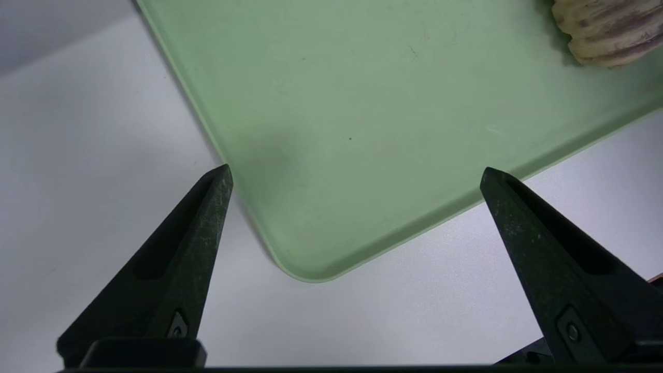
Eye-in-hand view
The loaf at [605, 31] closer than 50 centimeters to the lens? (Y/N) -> Y
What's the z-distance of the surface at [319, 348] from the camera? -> As far as I can tell, the surface at [319, 348] is 26.4 centimeters from the camera.
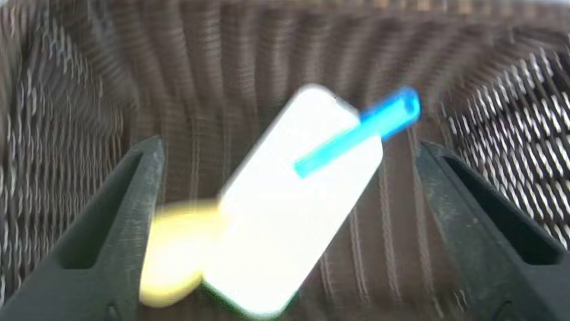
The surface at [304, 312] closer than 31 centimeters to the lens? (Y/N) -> Y
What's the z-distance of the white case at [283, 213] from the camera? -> As far as I can tell, the white case at [283, 213] is 22.5 centimeters from the camera.
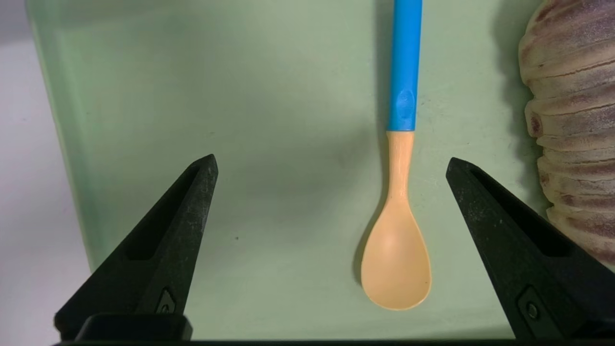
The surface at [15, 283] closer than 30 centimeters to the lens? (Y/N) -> Y
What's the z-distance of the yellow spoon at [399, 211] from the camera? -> As far as I can tell, the yellow spoon at [399, 211] is 17.9 centimeters from the camera.
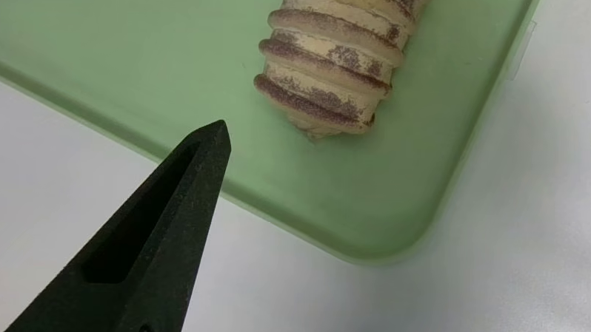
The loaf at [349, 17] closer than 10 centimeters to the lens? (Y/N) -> N
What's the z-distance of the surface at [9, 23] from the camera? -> As far as I can tell, the surface at [9, 23] is 31.6 centimeters from the camera.
